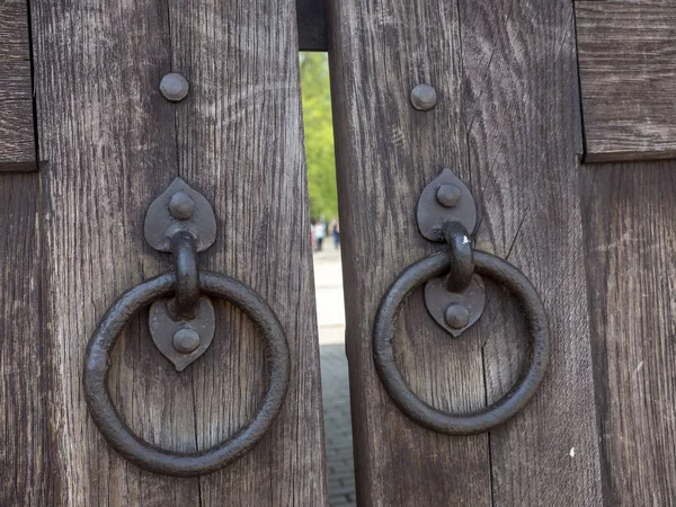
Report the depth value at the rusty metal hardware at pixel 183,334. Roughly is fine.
about 77 cm

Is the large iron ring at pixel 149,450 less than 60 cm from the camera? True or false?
false

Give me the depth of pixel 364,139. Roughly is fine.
about 80 cm

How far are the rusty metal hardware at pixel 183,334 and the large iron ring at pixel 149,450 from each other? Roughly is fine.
about 9 cm

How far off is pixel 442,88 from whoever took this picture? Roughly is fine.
about 82 cm

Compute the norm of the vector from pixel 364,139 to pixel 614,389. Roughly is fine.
about 31 cm

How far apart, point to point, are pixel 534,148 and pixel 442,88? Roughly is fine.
about 10 cm

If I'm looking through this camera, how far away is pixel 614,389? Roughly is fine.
about 85 cm

